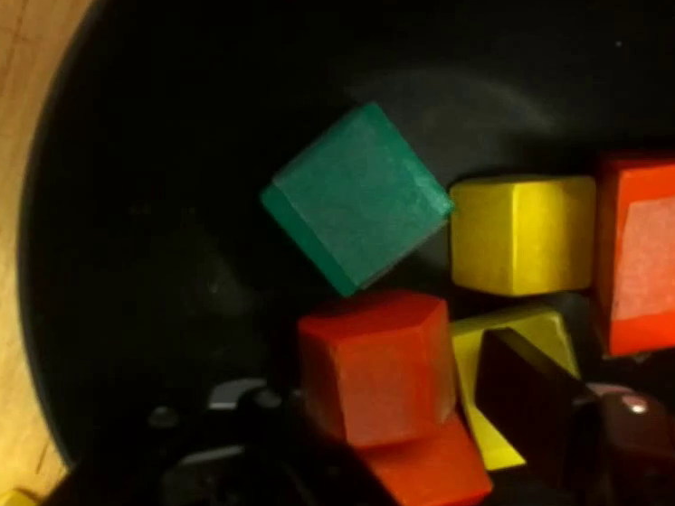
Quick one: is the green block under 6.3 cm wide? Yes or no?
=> Yes.
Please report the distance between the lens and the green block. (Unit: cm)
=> 14.8 cm.
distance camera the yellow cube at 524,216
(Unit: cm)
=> 15.1 cm.
